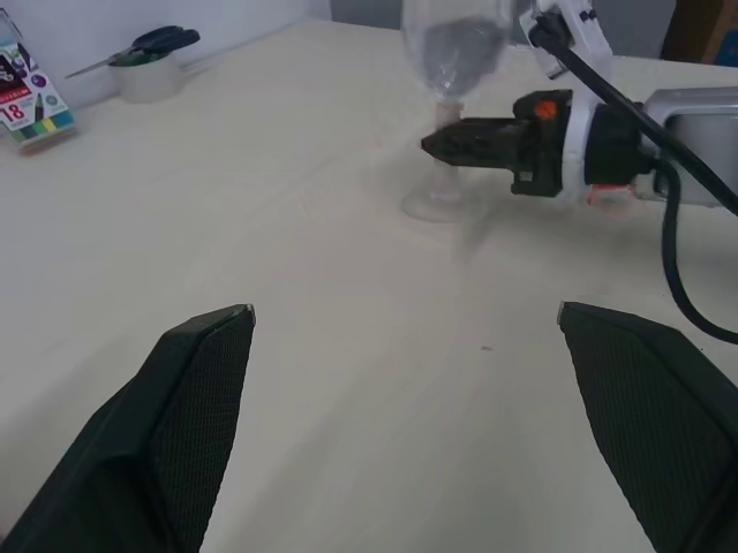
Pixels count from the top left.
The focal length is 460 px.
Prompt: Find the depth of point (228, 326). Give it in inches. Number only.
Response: 3.5

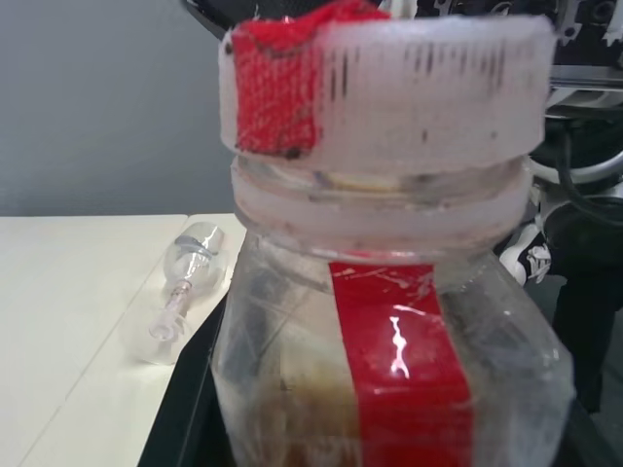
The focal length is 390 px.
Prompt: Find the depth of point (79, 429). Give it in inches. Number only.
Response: 11.7

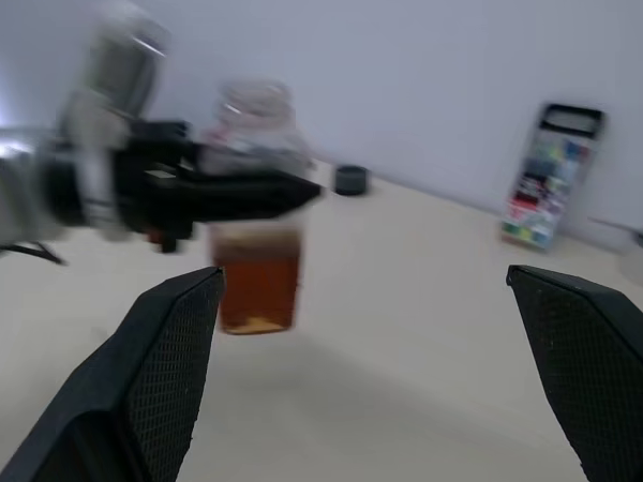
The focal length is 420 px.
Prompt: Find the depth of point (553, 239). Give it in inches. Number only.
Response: 24.3

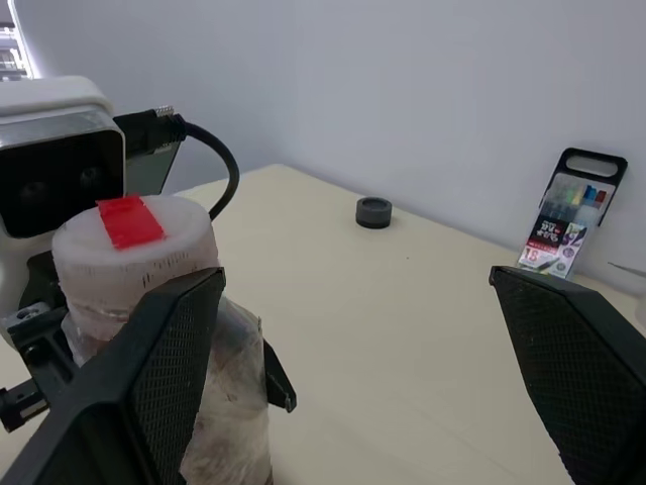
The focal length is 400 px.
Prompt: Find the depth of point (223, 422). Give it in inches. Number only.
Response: 5.3

